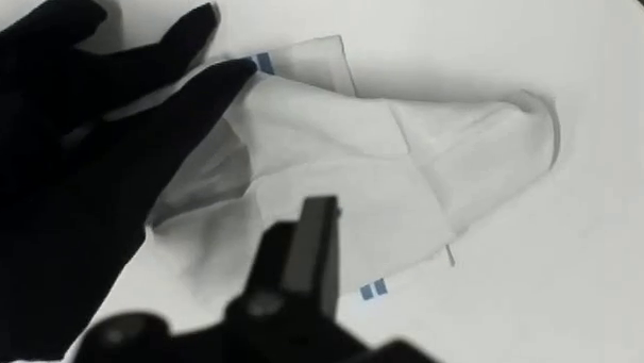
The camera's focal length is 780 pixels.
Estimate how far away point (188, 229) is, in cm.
68.4
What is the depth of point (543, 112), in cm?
60.7
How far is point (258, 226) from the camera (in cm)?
65.8
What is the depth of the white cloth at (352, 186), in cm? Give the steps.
True size ≈ 18.3 cm
Opposite edges: (351, 75), (354, 291)
Apparent size = sqrt((354 - 351)^2 + (291 - 75)^2) = 216 px
Distance = focal length * true size / apparent size = 780 * 18.3 / 216 = 66.1 cm
